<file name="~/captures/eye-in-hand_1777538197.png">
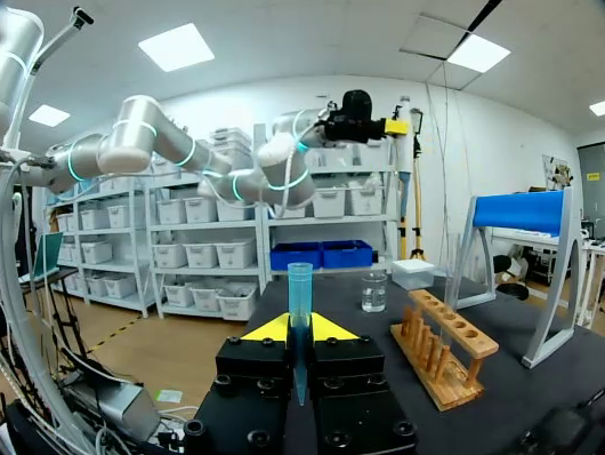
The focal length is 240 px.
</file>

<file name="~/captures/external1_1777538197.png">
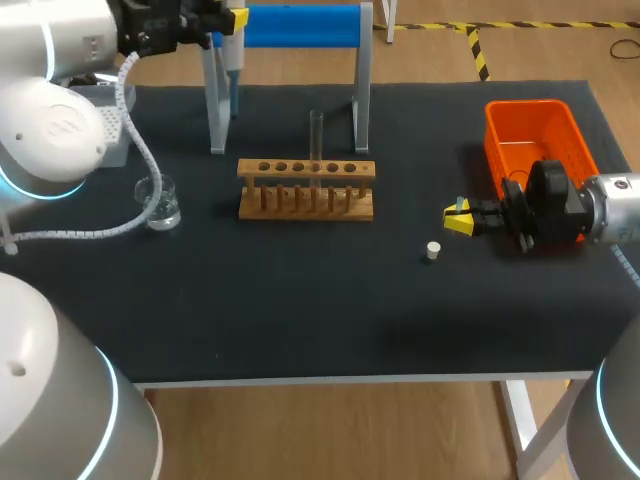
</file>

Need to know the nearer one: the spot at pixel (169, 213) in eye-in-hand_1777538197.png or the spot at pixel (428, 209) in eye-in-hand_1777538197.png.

spot at pixel (169, 213) in eye-in-hand_1777538197.png

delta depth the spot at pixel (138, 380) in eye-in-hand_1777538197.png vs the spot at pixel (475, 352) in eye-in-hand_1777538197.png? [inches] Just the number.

34.4

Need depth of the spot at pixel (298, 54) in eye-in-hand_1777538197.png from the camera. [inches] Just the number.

79.6

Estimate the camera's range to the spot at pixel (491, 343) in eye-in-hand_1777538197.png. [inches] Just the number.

7.5

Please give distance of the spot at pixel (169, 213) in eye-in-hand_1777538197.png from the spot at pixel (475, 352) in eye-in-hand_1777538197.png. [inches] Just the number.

95.1

